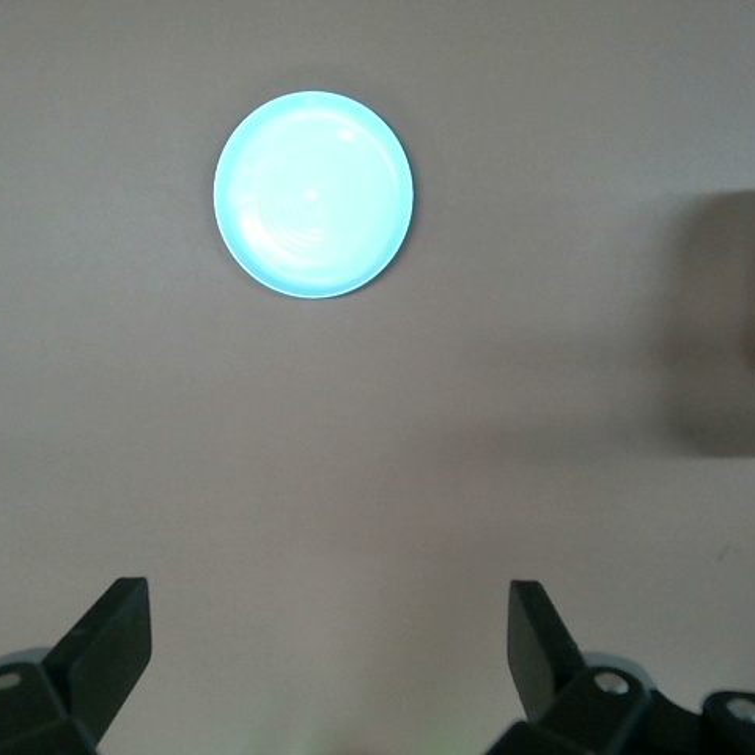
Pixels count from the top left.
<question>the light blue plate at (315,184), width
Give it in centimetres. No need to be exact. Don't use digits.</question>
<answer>Eighteen centimetres.</answer>
